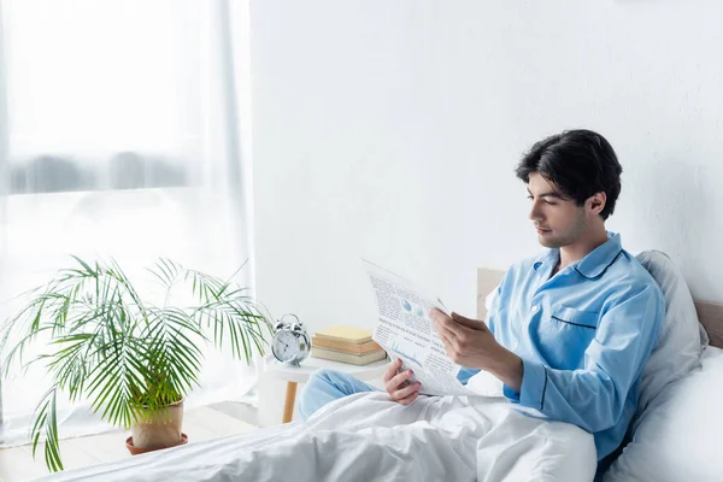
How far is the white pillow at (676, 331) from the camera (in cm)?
173.5
